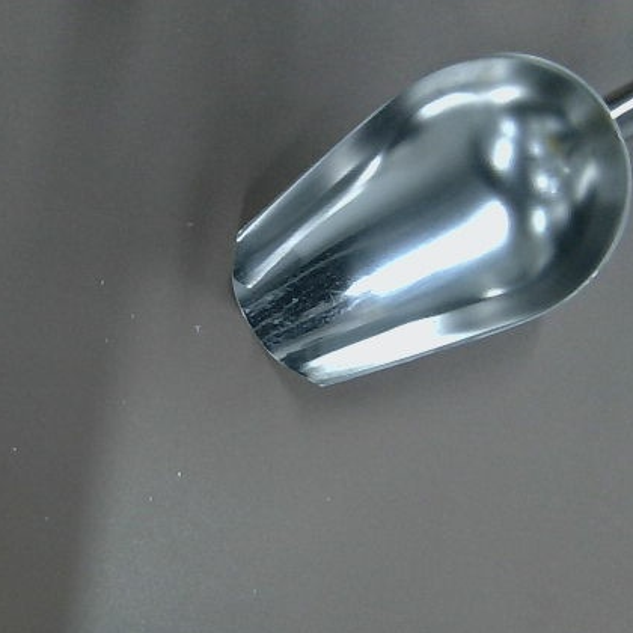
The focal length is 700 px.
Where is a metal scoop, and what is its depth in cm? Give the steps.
Location: (436, 208)
Opposite edges: (438, 71), (522, 323)
Size in the image = √((522 − 438)² + (323 − 71)²) = 266 px
Real size ≈ 10.0 cm
Distance from the camera = focal length × real size / size in the image = 700 × 10.0 / 266 = 26.3 cm
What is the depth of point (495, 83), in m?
0.258
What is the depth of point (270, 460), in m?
0.297
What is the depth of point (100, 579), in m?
0.301
